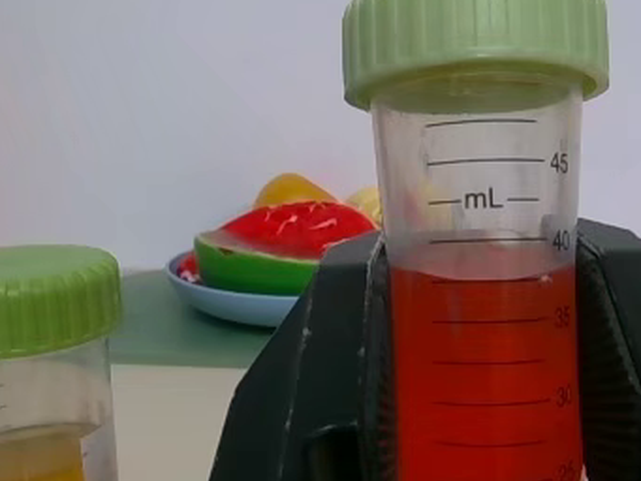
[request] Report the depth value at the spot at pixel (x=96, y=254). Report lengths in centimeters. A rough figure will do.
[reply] The depth is 14 centimeters.
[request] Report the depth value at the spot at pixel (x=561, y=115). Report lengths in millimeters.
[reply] 79 millimeters from the camera.
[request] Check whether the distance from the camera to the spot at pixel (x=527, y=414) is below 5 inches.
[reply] yes
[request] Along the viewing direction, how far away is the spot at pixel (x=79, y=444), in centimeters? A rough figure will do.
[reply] Around 14 centimeters.
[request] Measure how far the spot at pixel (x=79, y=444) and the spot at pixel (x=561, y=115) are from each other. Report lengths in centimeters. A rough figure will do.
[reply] The distance is about 10 centimeters.
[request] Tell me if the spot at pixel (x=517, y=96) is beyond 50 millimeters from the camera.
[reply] yes
